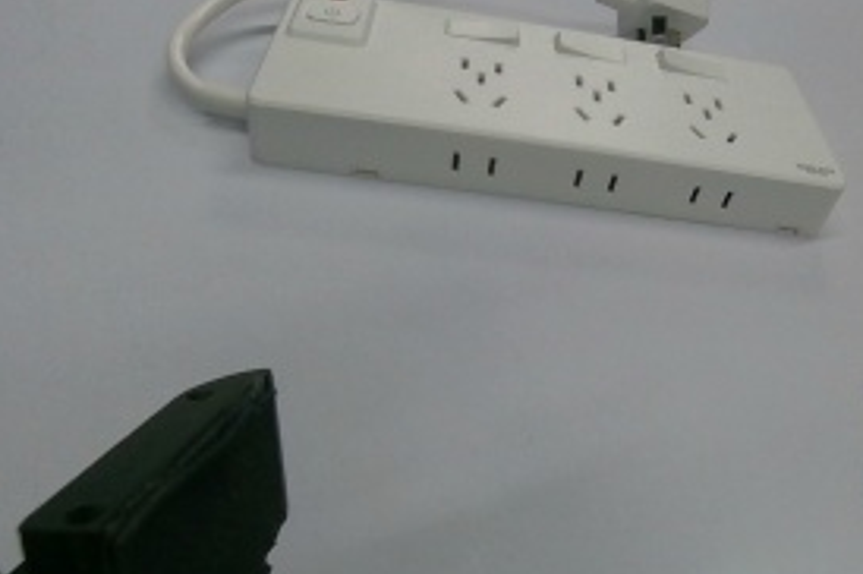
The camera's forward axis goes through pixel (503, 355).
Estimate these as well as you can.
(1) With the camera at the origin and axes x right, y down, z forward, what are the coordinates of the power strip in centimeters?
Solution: (-3.4, -9.2, 23.9)
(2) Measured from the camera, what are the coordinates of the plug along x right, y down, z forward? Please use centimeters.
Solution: (7.2, -15.8, 31.0)
